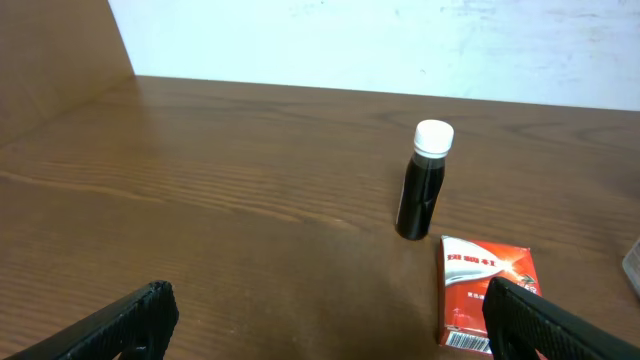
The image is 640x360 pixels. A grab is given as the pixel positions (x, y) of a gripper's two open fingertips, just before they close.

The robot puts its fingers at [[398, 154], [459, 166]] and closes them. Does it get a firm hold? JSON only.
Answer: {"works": true}

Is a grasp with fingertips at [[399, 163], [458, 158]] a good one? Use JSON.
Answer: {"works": true}

